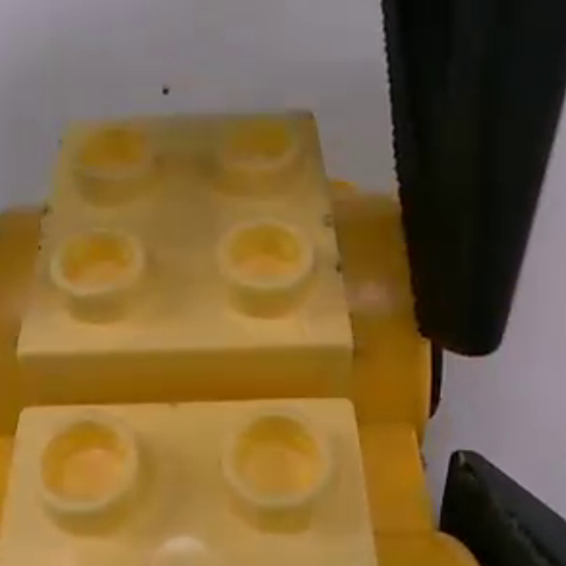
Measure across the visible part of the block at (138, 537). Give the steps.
Physical size ≈ 3.1 cm
Edge pixels: (0, 537), (373, 537)
Size in pixels = 373 − 0 = 373 px
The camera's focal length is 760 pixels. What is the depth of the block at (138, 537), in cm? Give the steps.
Depth = focal length × physical size ÷ size in pixels = 760 × 3.1 ÷ 373 = 6.3 cm
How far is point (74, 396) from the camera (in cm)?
7.3
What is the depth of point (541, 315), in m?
0.120
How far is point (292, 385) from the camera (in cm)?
7.3
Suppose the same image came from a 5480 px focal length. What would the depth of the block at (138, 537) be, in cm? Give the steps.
Depth = focal length × physical size ÷ size in pixels = 5480 × 3.1 ÷ 373 = 45.5 cm
